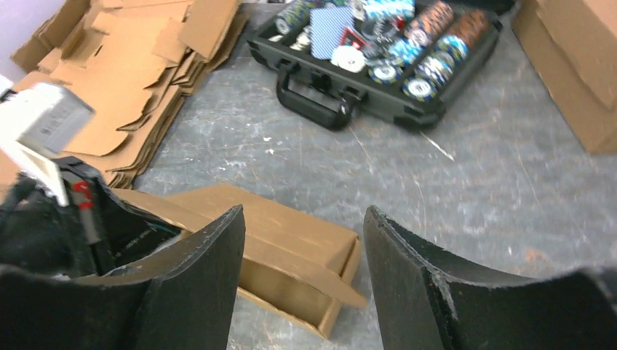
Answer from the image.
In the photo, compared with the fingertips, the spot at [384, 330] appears lower.
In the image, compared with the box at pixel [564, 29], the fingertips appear lower.
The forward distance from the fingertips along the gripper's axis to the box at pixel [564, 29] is 29.4 cm.
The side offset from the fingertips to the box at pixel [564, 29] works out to 31.2 cm to the right.
